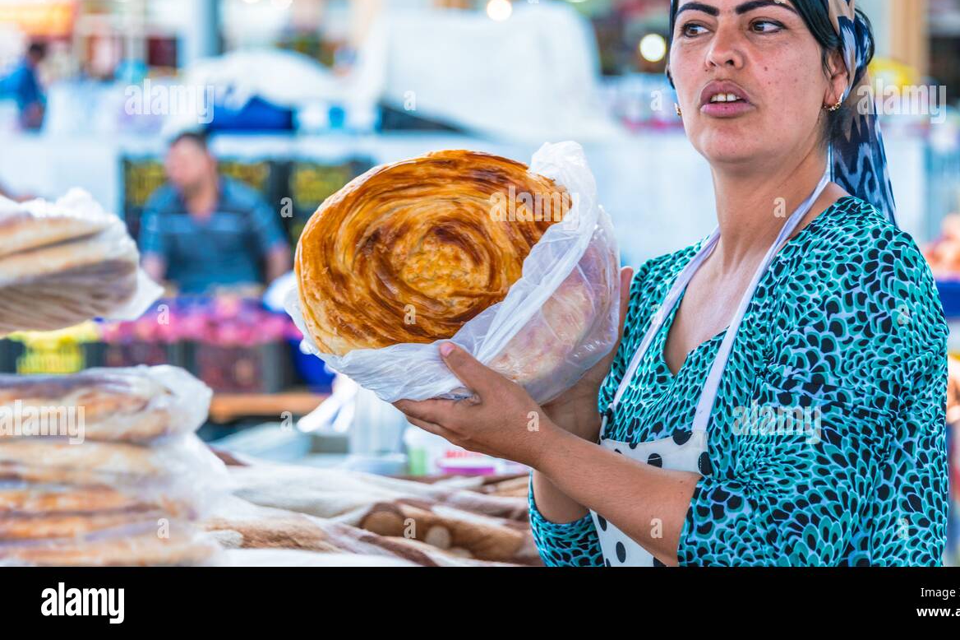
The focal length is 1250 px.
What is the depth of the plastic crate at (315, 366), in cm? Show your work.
Endpoints: (289, 343), (331, 388)
Actual size ≈ 25.3 cm
Size in the image = sqrt((331 - 289)^2 + (388 - 343)^2) = 62 px
Depth = focal length * actual size / size in the image = 1250 * 25.3 / 62 = 510.1 cm
